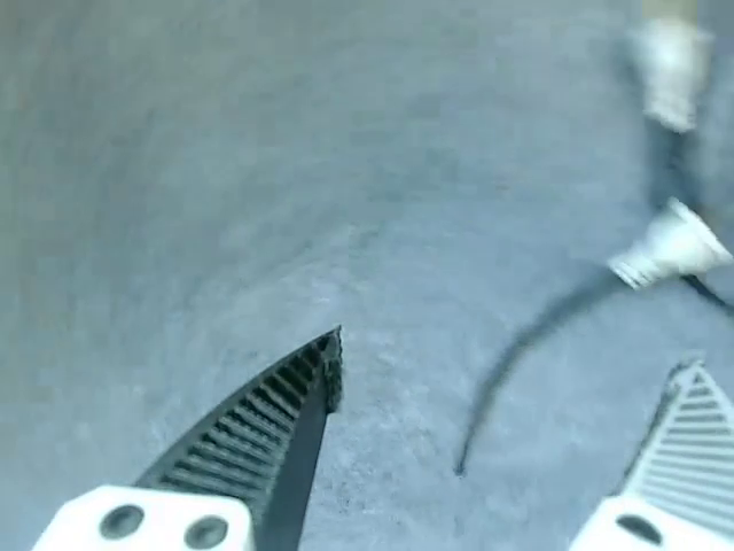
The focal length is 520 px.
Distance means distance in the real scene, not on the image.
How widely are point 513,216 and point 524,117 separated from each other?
0.145 ft

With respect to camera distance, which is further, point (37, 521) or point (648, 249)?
point (37, 521)

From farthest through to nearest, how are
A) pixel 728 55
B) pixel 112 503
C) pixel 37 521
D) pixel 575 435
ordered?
pixel 37 521, pixel 575 435, pixel 728 55, pixel 112 503

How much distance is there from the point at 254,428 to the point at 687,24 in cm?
23.0

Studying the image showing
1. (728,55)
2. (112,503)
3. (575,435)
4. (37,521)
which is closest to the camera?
(112,503)

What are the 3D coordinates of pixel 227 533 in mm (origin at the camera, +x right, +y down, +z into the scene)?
(-19, 36, 73)

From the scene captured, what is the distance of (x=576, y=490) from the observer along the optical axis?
0.868ft

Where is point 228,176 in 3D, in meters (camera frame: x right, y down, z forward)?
(-0.073, -0.054, 0.277)

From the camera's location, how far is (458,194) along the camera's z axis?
247 mm

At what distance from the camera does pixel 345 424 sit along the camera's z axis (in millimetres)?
291

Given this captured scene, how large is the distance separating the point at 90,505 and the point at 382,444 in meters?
0.227

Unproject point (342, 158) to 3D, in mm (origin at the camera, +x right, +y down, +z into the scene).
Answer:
(-11, -59, 259)

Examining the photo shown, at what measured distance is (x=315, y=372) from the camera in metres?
0.118

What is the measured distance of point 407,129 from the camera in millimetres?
247

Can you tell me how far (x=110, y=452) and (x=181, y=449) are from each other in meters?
0.300

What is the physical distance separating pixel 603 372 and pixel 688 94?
12.7 cm

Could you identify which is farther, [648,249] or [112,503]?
[648,249]

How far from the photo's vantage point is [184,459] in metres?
0.088

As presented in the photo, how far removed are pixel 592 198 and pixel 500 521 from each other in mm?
175

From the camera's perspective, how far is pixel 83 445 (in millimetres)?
348

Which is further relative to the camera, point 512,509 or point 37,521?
point 37,521

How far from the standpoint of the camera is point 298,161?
26.5 cm

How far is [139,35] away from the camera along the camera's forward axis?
0.901 ft
